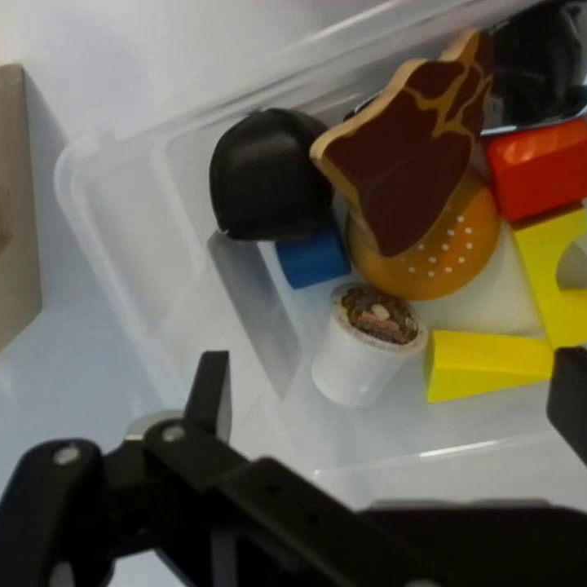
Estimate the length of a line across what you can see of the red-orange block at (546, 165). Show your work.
Physical size ≈ 3.5 cm
Endpoints: (538, 128), (556, 210)
Size in the image = √((556 − 538)² + (210 − 128)²) = 84 px
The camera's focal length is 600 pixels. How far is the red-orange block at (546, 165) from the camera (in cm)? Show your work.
Distance from the camera = focal length × physical size ÷ size in the image = 600 × 3.5 ÷ 84 = 25.0 cm
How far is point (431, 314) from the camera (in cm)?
31.5
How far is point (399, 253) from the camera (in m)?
0.257
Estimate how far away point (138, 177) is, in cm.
30.6
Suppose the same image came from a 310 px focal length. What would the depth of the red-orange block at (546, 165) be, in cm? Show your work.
Distance from the camera = focal length × physical size ÷ size in the image = 310 × 3.5 ÷ 84 = 12.9 cm
